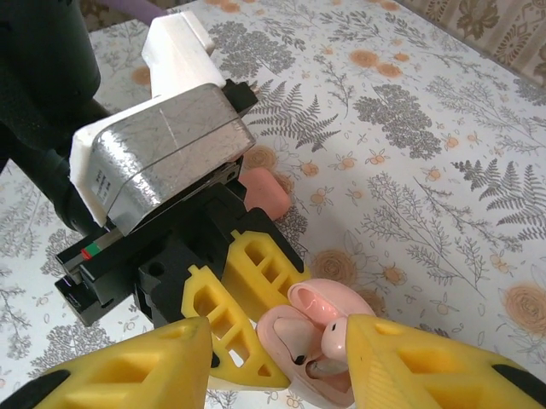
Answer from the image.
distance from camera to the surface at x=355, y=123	0.405 m
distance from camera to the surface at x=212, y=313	0.133 m
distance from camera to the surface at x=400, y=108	0.420 m
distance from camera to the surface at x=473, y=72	0.461 m
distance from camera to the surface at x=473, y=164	0.372 m
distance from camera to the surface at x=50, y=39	0.126 m
